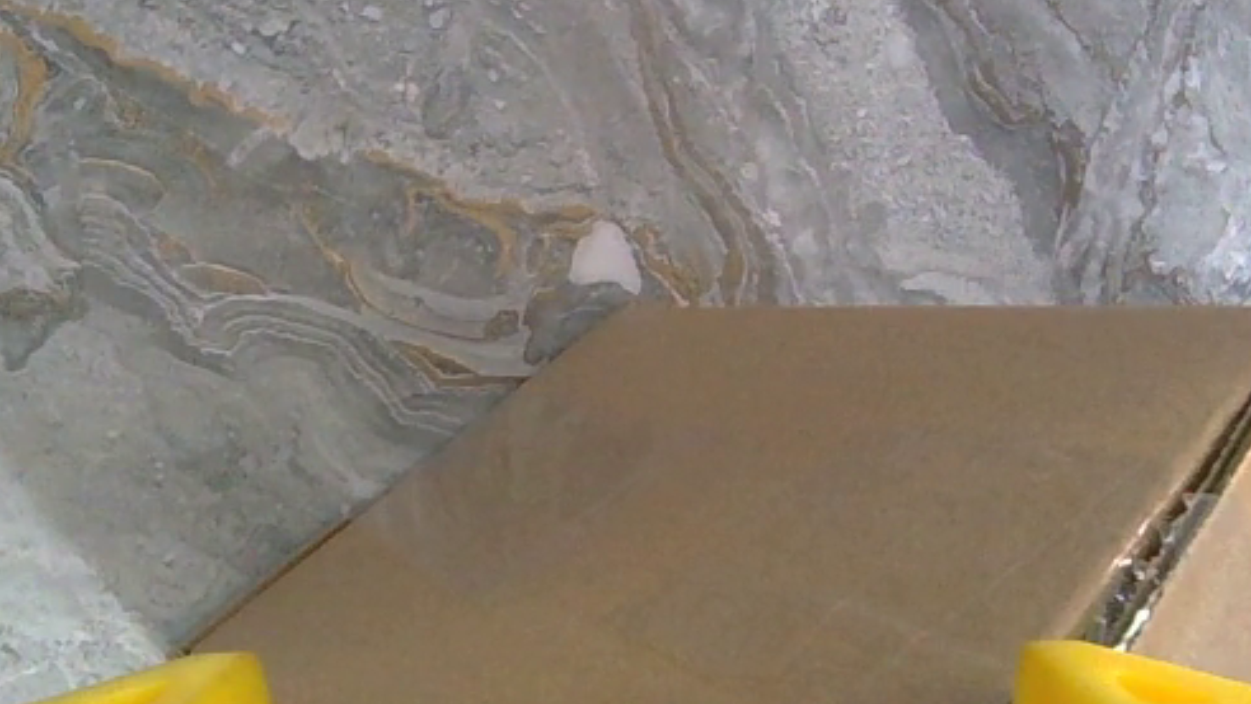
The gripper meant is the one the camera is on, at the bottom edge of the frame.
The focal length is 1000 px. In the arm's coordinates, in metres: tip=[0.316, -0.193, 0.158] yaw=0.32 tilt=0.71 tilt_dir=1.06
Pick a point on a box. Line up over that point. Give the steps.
Box: at (657, 662)
Spot straight below the gripper: (272, 492)
Offset right in the picture ≈ 0.017 m
Offset up in the picture ≈ -0.005 m
Picture right, in the arm's axes = (cos(yaw), sin(yaw)) = (cos(0.32), sin(0.32)) = (0.949, 0.315)
Picture up, in the arm's axes = (-sin(yaw), cos(yaw)) = (-0.315, 0.949)
Move = offset right · picture right + offset up · picture up = 0.017 · (0.949, 0.315) + (-0.005) · (-0.315, 0.949) = (0.018, 0.001) m
New position = tip + move = (0.316, -0.193) + (0.018, 0.001) = (0.334, -0.192) m
Distance to move = √(0.018² + 0.001²) = 0.018 m
Already lined up (within 0.02 m)? 0.018 < 0.02, so yes
